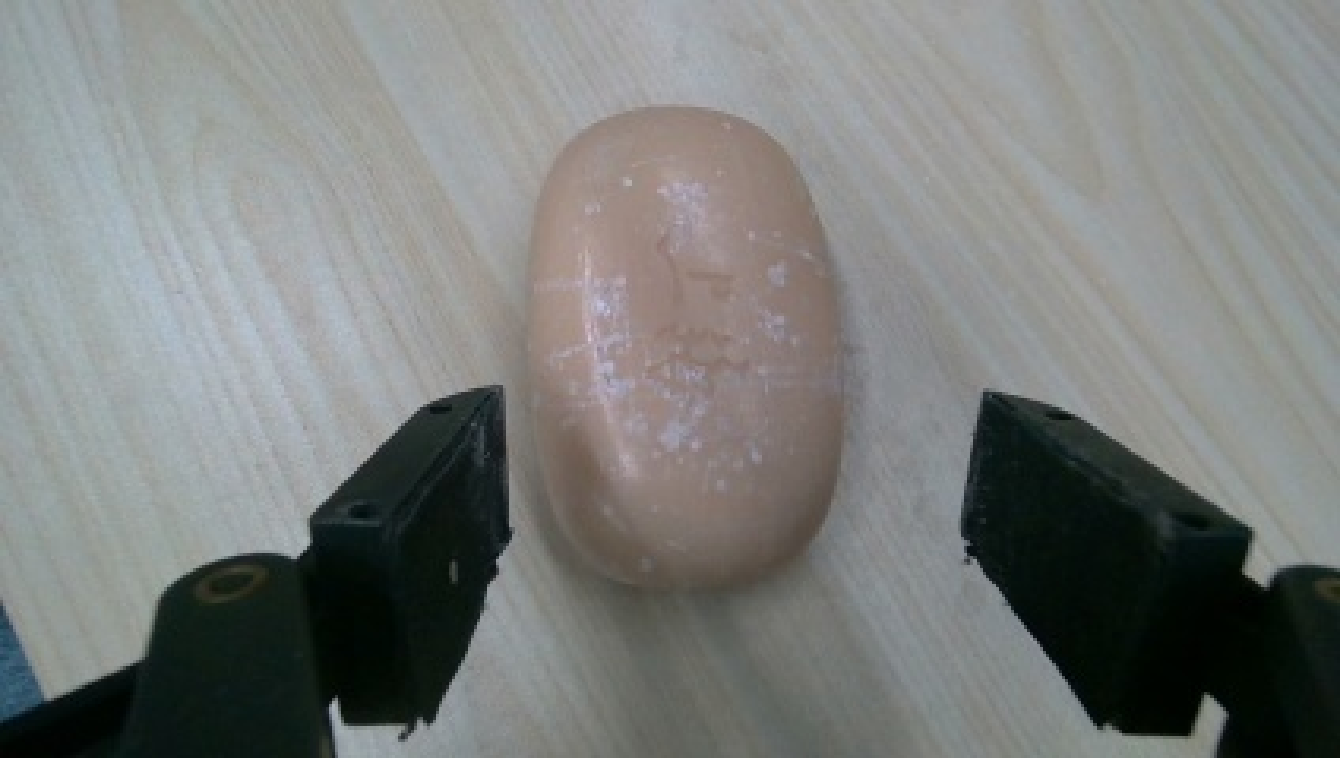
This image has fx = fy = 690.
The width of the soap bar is 2.2 inches.
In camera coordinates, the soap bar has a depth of 4.6 inches.
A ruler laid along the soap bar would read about 3.5 inches.
